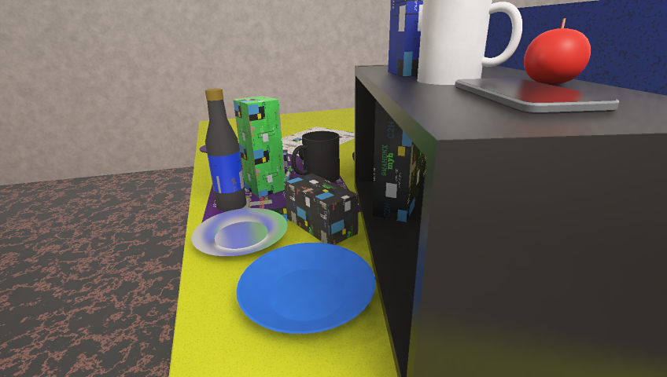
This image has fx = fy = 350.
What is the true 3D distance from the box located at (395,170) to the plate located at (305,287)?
approx 9.5 inches
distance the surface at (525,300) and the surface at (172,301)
65.0 inches
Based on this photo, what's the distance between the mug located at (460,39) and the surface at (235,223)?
About 18.4 inches.
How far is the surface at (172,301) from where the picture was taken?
Looks like 62.5 inches.
